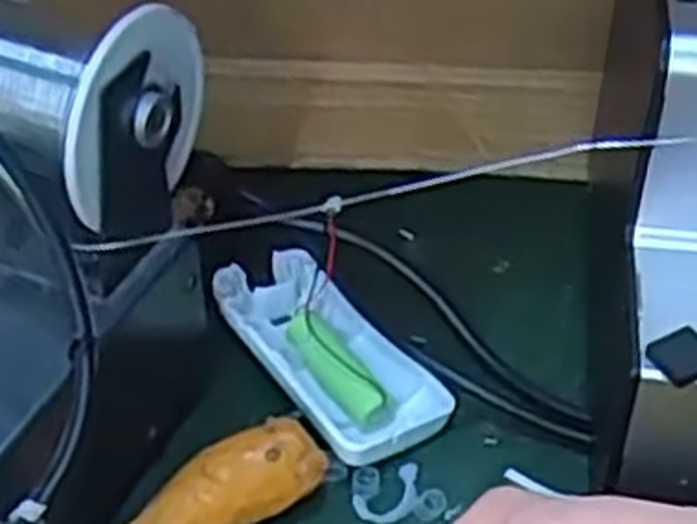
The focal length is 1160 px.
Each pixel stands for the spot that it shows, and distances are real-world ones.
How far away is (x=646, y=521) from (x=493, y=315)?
0.617ft

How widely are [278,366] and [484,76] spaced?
177mm

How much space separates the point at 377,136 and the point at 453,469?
16.7 cm

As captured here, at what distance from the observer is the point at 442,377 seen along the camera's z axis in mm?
393

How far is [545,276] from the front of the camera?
17.46 inches

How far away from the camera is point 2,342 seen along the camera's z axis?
12.99 inches

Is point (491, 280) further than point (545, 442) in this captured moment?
Yes

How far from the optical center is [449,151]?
49.0cm

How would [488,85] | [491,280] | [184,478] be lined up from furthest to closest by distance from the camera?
[488,85] > [491,280] > [184,478]

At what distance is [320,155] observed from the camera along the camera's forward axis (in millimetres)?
487

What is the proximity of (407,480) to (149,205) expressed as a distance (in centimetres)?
11.8

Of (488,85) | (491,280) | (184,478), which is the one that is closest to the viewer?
(184,478)

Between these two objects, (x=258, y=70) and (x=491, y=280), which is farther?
(x=258, y=70)

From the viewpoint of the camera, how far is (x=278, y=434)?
35.9 cm

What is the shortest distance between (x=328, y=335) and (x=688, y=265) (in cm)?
12.8

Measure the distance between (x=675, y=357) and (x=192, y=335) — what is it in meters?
0.17

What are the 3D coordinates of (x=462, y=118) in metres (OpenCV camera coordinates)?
(0.049, -0.062, 0.495)

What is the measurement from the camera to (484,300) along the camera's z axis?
1.409 ft

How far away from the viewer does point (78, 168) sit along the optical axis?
0.32 metres

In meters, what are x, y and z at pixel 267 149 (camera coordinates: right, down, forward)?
(-0.033, -0.046, 0.486)

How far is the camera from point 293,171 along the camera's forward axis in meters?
0.49

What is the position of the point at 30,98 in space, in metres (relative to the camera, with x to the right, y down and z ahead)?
(-0.085, -0.044, 0.327)
